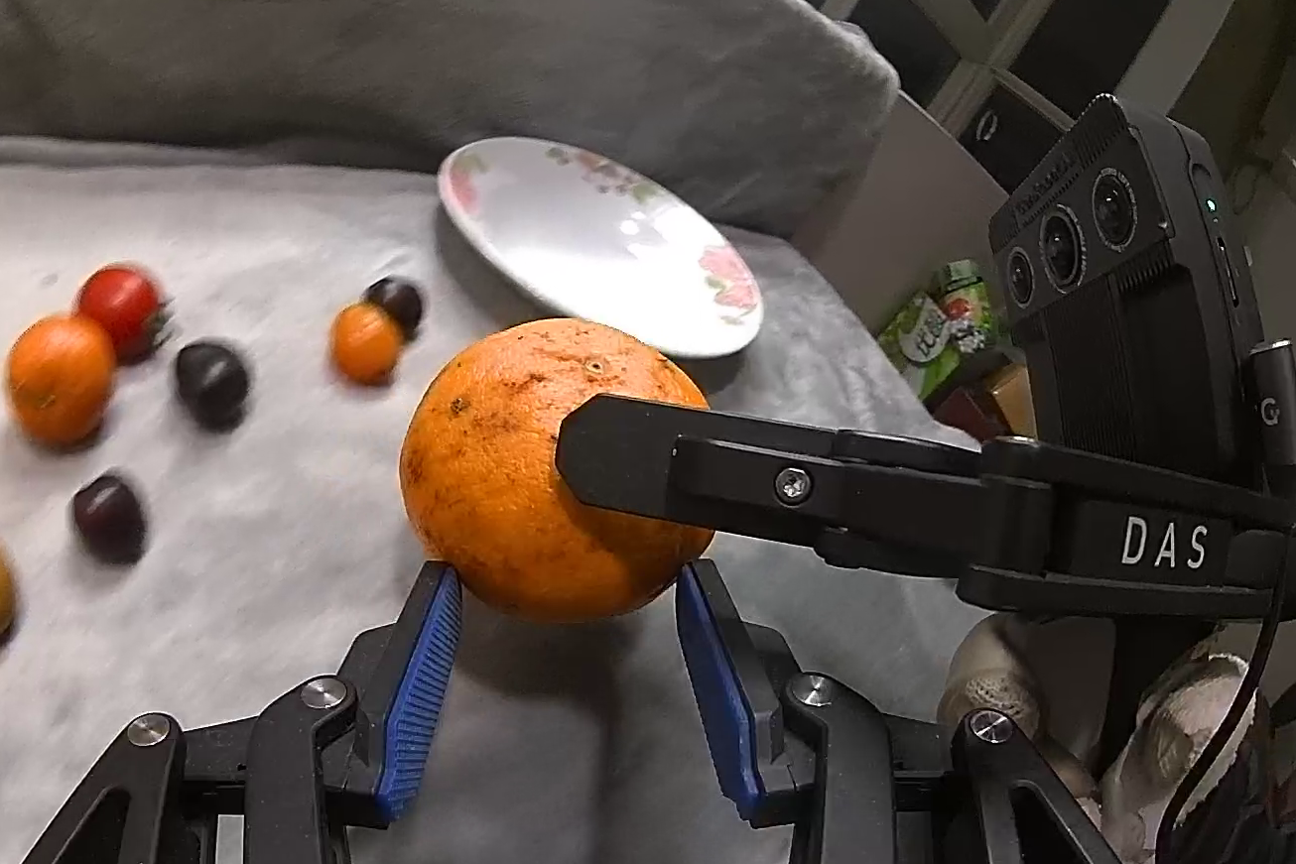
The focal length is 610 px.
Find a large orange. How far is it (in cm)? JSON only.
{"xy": [490, 504], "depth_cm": 11.1}
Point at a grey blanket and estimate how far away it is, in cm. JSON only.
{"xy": [551, 813], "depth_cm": 13.4}
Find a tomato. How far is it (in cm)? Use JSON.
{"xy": [121, 298], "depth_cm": 15.4}
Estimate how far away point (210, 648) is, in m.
0.127
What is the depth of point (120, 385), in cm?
15.9
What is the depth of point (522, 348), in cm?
12.6
